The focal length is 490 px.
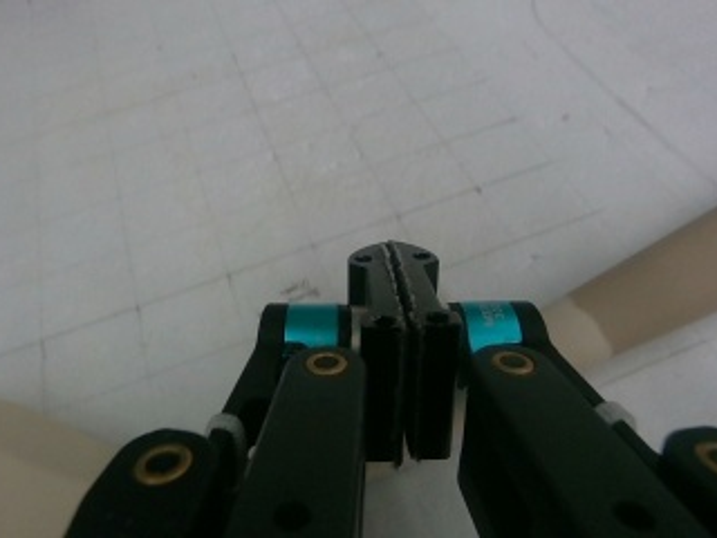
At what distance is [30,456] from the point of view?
89 mm

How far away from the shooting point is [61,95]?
16.6cm

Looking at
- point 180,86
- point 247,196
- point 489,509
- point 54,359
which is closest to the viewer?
point 489,509

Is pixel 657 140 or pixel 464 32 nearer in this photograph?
pixel 657 140

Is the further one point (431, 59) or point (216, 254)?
point (431, 59)

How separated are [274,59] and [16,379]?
0.127 metres

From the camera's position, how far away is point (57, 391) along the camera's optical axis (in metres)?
0.109

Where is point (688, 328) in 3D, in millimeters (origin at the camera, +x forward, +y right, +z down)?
(111, 74, 13)

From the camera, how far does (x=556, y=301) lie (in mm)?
113

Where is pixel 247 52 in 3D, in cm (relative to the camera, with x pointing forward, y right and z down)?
(17.4, -4.0, -7.8)

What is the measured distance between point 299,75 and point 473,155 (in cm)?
6.8

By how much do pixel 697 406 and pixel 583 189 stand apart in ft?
0.195

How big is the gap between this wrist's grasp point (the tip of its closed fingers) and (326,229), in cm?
2.7

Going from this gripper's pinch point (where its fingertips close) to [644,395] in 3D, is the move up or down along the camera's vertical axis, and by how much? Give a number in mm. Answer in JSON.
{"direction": "down", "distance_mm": 20}

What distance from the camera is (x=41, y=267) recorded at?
128mm

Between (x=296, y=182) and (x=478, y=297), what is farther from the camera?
(x=296, y=182)

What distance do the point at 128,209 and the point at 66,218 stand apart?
0.061 ft

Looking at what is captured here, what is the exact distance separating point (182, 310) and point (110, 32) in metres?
0.134

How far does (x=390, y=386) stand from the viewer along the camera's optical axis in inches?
2.86

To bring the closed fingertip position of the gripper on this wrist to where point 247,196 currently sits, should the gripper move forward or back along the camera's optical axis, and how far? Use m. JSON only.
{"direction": "forward", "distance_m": 0.025}

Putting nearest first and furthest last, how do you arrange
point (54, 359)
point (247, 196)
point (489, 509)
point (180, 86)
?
point (489, 509), point (54, 359), point (247, 196), point (180, 86)

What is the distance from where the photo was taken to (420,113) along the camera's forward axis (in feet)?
0.499

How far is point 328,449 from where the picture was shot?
0.052m

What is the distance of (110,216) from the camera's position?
0.136 metres

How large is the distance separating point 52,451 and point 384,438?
0.211ft

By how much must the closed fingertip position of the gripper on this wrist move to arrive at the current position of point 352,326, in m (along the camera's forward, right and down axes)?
(-0.035, -0.005, 0.003)

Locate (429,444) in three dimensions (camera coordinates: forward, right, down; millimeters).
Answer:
(76, 11, 27)
